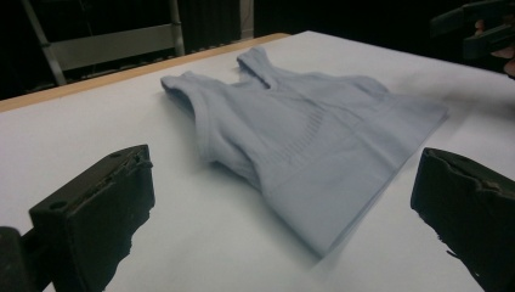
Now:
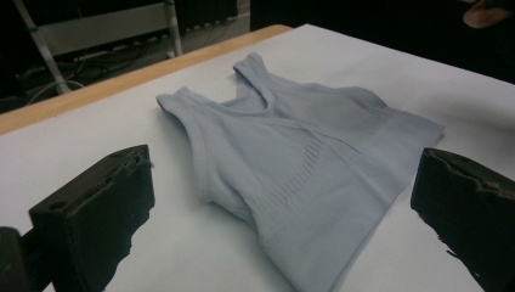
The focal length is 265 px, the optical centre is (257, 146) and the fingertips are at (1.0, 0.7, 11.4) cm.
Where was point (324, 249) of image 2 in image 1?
[330, 203]
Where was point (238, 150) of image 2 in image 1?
[241, 114]
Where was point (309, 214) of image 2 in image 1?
[313, 171]
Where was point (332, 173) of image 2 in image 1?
[336, 137]
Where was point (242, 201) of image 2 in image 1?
[244, 156]
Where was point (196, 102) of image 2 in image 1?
[200, 80]
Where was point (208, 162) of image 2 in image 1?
[210, 122]
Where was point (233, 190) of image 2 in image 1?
[236, 146]
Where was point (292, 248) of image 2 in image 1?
[296, 199]
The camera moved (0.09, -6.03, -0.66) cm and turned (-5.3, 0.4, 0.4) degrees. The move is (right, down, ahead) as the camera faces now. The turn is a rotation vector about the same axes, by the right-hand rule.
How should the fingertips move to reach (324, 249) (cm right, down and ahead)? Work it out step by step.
Same point in image 1: (330, 203)
Lens distortion: small
Without the rotation = (330, 203) rotated by (5.3, -0.4, -0.4) degrees = (327, 177)
Parallax in y = 177 - 249 = -72 px
Pixels from centre = 177 - 146 = 31 px
Depth = (focal length × move down - pixels from centre × move ahead) / parallax = (265 × (-6.03) - 31 × (-0.66)) / (-72) = (-1597.95 - (-20.46)) / (-72) = -1577.49 / (-72) = 21.9 cm
Right of the camera = (x - centre x) × depth / focal length = (324 - 257) × 21.9 / 265 = 5.5 cm
Down from the camera = (y - centre y) × depth / focal length = (249 - 146) × 21.9 / 265 = 8.5 cm
Offset = (right, down, depth) - fingertips = (5.5, 8.5, 21.9) - (1.0, 0.7, 11.4) = (4.5, 7.8, 10.5) cm
If I closed now, would that point be between the fingertips? no
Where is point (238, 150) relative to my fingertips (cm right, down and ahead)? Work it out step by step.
Same point in image 1: (241, 114)
Lens distortion: small
Without the rotation = (241, 114) rotated by (5.3, -0.4, -0.4) degrees = (239, 89)
Parallax in y = 89 - 150 = -61 px
Pixels from centre = 89 - 146 = -57 px
Depth = (focal length × move down - pixels from centre × move ahead) / parallax = (265 × (-6.03) - (-57) × (-0.66)) / (-61) = (-1597.95 - 37.62) / (-61) = -1635.57 / (-61) = 26.8 cm
Right of the camera = (x - centre x) × depth / focal length = (238 - 257) × 26.8 / 265 = -1.9 cm
Down from the camera = (y - centre y) × depth / focal length = (150 - 146) × 26.8 / 265 = 0.4 cm
Offset = (right, down, depth) - fingertips = (-1.9, 0.4, 26.8) - (1.0, 0.7, 11.4) = (-2.9, -0.3, 15.4) cm
If I closed now, would that point be between the fingertips? no
